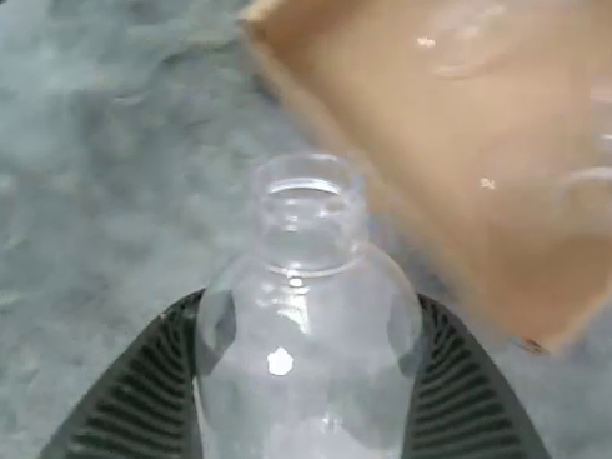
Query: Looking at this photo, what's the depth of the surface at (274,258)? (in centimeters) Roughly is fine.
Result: Estimated at 12 cm.
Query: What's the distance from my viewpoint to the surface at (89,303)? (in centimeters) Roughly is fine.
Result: Roughly 23 cm.
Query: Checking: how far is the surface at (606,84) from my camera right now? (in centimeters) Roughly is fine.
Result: Approximately 26 cm.
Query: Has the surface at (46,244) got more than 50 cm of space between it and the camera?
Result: No
